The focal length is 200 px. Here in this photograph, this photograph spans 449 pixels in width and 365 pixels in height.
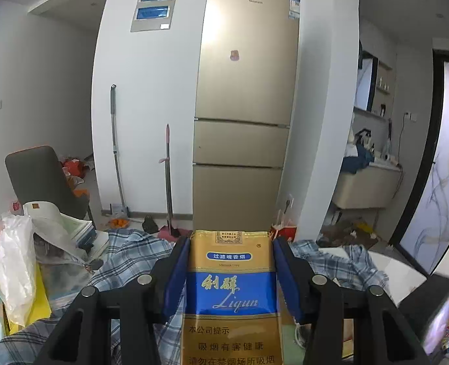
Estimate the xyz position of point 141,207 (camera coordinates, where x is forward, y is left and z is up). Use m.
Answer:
(1.729, 0.762, -0.222)

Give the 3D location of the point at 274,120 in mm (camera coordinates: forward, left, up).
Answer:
(1025, -270, 335)

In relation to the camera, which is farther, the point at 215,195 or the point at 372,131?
the point at 372,131

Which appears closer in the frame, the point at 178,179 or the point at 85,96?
the point at 178,179

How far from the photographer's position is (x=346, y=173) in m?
1.301

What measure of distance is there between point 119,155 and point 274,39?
143.3 cm

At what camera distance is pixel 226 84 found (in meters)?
0.931

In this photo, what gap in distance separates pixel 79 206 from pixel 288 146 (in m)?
1.633

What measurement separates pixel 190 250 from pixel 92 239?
1.509 ft

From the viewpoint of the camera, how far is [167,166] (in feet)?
4.140

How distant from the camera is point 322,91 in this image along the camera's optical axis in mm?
1101

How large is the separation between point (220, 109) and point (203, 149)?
8.89 inches

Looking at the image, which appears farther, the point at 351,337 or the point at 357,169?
the point at 357,169

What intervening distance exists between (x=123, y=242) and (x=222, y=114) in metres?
0.804

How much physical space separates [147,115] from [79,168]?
67.89 inches

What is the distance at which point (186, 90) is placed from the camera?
4.495 ft

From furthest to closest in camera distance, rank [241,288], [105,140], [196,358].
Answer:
[105,140] → [241,288] → [196,358]

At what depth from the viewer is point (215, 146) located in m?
1.063

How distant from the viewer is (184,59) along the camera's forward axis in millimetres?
1271

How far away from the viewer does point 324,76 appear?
105.7 centimetres

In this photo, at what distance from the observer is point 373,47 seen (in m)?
1.230

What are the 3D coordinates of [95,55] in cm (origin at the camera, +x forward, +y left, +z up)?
(114.7, 106.8, 104.9)

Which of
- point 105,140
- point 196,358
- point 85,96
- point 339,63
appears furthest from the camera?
point 85,96
